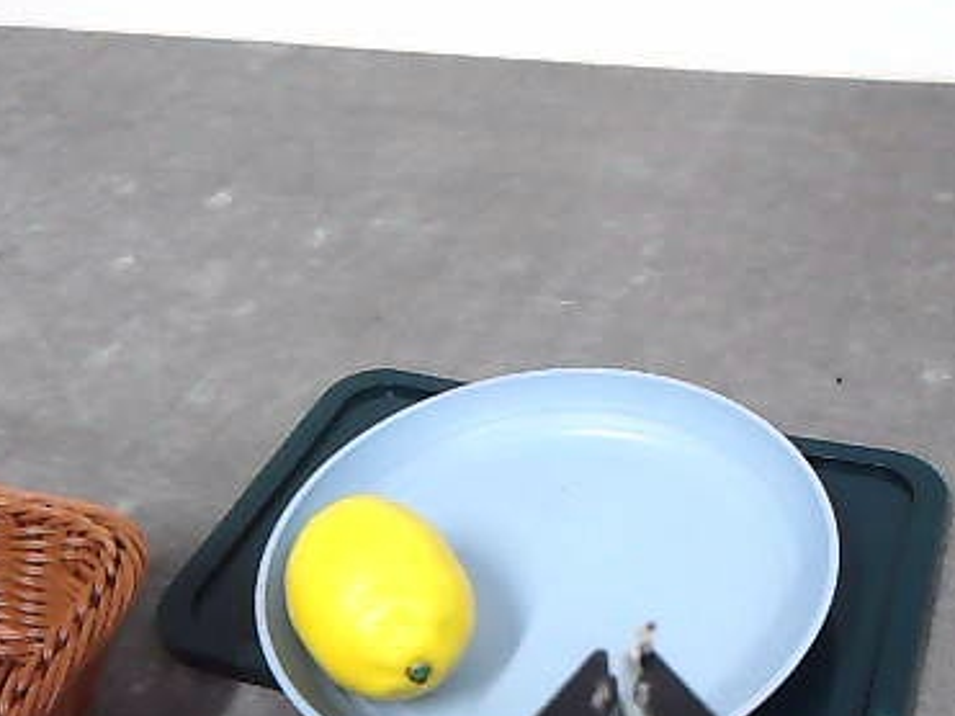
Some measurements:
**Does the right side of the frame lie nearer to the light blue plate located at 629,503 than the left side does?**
yes

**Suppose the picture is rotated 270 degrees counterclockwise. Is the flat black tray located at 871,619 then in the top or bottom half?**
bottom

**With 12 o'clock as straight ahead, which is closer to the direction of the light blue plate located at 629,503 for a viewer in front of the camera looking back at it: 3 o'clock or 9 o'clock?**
9 o'clock

